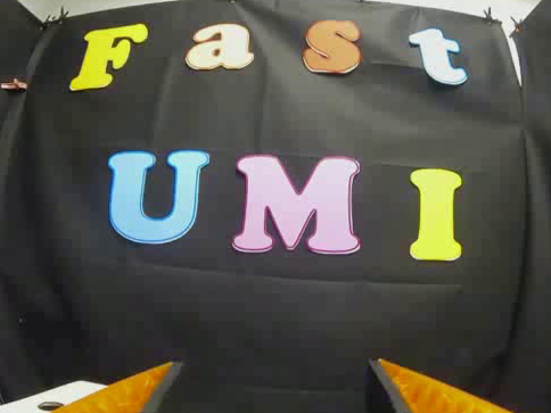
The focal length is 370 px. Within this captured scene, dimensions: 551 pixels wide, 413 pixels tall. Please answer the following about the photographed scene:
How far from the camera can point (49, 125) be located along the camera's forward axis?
1.229 m

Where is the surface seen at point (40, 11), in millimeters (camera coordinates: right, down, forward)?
(-1358, -1280, 1544)

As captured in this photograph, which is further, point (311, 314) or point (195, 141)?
point (195, 141)

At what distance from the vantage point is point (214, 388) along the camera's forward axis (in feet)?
3.084

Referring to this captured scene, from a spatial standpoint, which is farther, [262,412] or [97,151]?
[97,151]

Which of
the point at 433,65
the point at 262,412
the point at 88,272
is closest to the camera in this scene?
the point at 262,412

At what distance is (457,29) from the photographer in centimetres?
129.0

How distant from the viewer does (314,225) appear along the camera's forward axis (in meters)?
1.063

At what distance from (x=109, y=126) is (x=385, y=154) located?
94.5cm

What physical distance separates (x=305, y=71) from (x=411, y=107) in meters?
0.396

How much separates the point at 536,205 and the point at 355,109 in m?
0.706

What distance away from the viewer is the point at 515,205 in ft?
3.443

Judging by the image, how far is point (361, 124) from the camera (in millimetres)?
1155

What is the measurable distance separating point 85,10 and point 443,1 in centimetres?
178.9

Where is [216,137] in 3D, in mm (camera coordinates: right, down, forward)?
(-189, -255, 1170)

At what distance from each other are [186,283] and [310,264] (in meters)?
0.361

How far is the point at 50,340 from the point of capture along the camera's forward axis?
39.75 inches

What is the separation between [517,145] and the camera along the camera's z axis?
1109 millimetres

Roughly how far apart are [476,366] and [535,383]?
0.212 metres

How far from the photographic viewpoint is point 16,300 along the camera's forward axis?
1.051 metres

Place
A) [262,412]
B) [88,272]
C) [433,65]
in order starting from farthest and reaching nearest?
[433,65], [88,272], [262,412]

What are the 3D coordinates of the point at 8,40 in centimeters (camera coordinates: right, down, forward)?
(-121.0, -85.9, 120.0)
